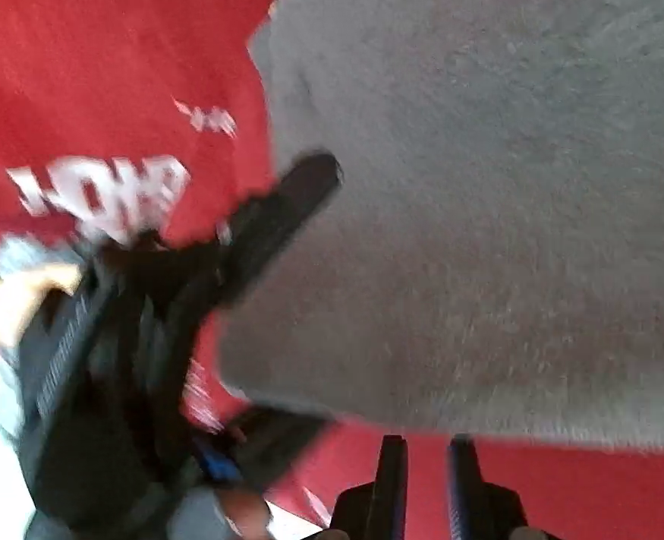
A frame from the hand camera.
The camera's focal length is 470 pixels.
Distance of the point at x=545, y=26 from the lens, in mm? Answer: 112 millimeters
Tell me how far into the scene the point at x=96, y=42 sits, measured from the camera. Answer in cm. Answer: 29.4 centimeters
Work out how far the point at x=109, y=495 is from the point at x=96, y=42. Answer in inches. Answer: 12.6 inches
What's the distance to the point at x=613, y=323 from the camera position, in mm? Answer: 105 millimeters
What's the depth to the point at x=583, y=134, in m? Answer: 0.113 meters
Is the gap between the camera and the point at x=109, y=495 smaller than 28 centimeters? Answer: yes
